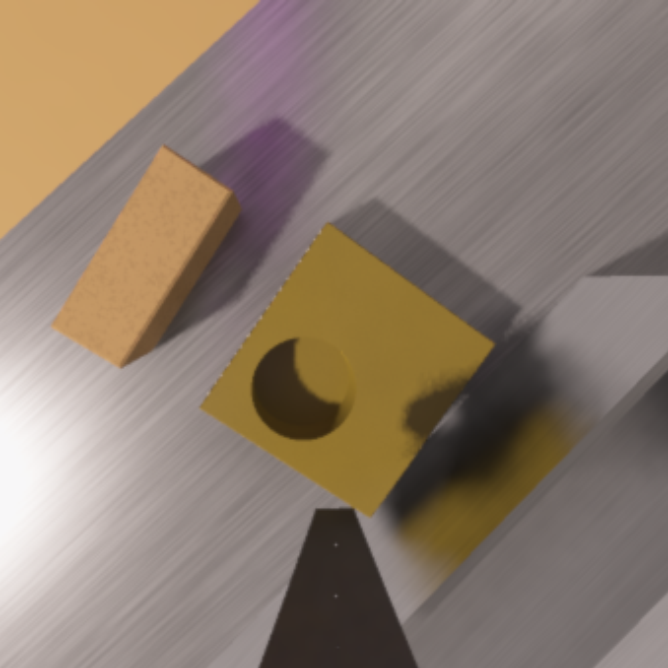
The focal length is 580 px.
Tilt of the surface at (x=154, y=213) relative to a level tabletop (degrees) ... 0
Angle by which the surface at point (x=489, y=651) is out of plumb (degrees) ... 90
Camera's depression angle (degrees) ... 82
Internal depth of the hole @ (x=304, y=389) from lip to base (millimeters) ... 18
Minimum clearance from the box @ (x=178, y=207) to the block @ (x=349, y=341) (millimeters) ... 22
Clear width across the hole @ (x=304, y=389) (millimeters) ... 30
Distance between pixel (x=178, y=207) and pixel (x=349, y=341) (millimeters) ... 59
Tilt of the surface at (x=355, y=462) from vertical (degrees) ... 90
